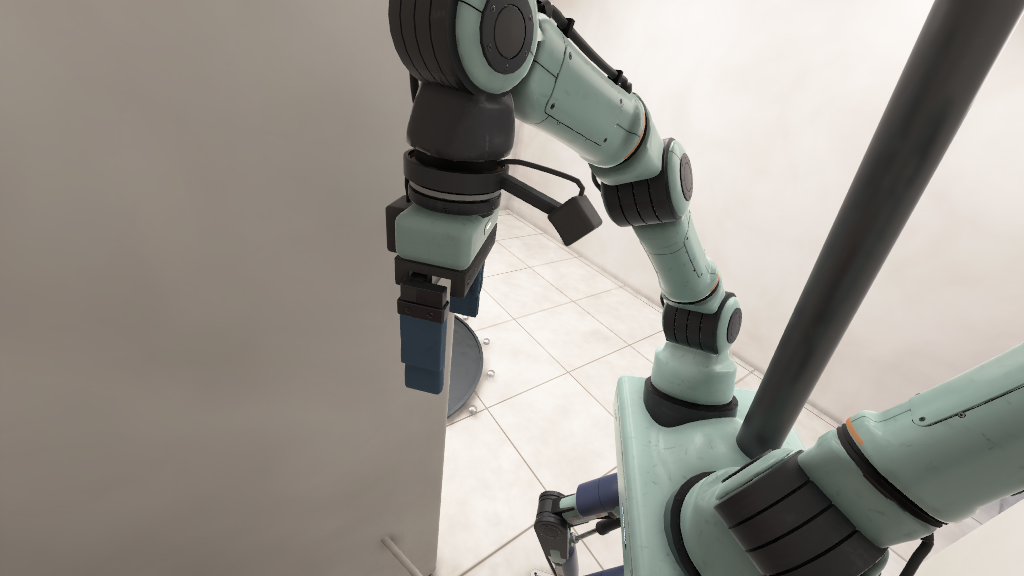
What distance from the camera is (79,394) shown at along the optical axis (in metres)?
0.371

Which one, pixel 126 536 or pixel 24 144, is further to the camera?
pixel 126 536

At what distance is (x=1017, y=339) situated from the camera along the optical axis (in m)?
1.378

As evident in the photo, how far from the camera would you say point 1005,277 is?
1.372 metres

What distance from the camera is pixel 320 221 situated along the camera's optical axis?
41.8cm

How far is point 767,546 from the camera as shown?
0.327 metres

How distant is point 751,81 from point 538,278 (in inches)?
65.38

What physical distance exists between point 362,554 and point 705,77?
2.599m

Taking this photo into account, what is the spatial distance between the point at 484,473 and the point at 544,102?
1424mm

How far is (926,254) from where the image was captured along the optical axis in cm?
152.2

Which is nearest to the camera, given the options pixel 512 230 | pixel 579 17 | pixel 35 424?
pixel 35 424

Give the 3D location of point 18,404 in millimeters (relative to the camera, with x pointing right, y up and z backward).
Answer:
(-465, -110, -347)

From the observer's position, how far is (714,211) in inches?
85.80

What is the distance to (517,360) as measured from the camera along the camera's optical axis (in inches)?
76.87

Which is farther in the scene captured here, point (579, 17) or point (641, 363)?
point (579, 17)

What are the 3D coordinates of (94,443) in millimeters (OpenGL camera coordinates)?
(-455, -169, -401)

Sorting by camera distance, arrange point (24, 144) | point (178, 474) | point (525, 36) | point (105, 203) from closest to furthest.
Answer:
point (525, 36), point (24, 144), point (105, 203), point (178, 474)

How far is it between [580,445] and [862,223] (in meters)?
1.411

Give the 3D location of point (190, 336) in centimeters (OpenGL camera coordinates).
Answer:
(-35.0, -5.3, -40.2)

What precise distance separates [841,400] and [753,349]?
0.440 meters

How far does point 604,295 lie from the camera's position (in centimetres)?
265.7

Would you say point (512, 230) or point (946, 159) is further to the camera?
point (512, 230)

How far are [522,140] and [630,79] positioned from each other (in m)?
1.239
